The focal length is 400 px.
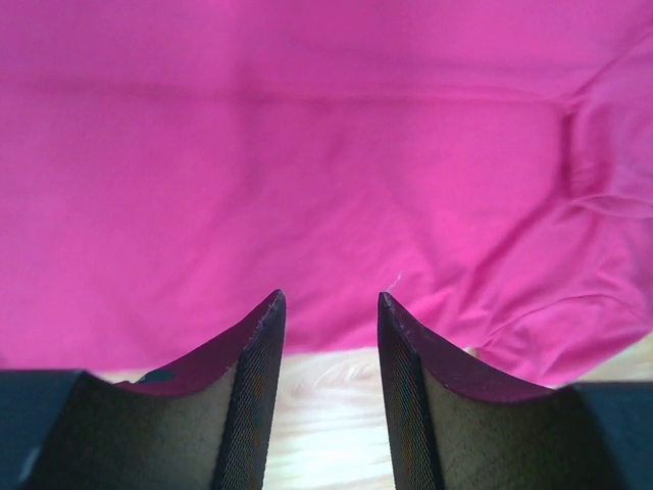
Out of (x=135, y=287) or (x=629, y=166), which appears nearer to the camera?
(x=135, y=287)

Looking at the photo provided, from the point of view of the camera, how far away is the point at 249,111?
0.218 meters

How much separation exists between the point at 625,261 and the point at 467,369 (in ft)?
1.104

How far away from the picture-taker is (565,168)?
0.911 feet

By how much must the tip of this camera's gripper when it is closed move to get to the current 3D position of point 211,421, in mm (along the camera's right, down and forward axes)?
(-17, 5, -91)

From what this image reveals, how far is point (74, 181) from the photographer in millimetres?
215

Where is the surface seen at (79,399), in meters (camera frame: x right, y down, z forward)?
(-0.022, 0.013, 0.033)

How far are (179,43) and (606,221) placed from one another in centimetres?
32.4

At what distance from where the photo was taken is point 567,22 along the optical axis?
0.237 m

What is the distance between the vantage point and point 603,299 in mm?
343

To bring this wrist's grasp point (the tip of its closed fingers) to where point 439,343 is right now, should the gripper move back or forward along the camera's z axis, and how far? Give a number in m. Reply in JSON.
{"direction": "back", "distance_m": 0.054}

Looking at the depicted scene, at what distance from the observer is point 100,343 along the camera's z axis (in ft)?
0.842

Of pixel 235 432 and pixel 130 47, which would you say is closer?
pixel 235 432

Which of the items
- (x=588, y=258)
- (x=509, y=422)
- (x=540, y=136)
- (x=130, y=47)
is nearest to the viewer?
(x=509, y=422)

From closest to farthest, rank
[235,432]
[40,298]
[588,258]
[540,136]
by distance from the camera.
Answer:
[235,432] < [40,298] < [540,136] < [588,258]

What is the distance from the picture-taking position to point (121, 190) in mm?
223

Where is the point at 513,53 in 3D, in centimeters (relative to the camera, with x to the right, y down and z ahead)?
(10.5, -11.3, 22.9)

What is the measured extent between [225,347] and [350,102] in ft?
0.568

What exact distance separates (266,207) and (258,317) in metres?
0.142

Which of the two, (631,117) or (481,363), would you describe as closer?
(481,363)

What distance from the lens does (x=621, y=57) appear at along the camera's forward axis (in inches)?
10.15

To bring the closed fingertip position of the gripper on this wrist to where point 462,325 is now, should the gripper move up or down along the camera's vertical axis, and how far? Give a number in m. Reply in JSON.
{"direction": "down", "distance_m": 0.040}

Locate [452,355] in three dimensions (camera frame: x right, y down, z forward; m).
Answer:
(0.026, 0.024, 0.087)

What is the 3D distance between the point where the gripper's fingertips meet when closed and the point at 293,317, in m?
0.139

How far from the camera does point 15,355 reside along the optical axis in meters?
0.247

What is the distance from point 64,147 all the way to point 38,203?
0.036m

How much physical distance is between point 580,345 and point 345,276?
0.775 feet
